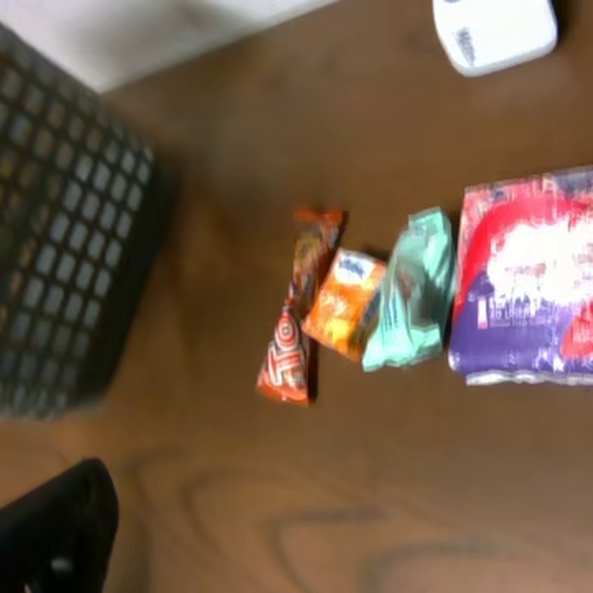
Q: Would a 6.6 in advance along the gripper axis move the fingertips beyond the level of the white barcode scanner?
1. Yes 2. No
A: 2
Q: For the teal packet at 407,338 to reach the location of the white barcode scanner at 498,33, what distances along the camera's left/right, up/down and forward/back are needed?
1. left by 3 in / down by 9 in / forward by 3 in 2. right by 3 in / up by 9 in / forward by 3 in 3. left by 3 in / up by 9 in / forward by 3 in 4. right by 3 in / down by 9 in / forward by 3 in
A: 2
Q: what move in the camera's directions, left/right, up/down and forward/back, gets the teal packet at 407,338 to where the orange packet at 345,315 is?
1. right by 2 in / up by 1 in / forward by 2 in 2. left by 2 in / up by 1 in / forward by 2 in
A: 2
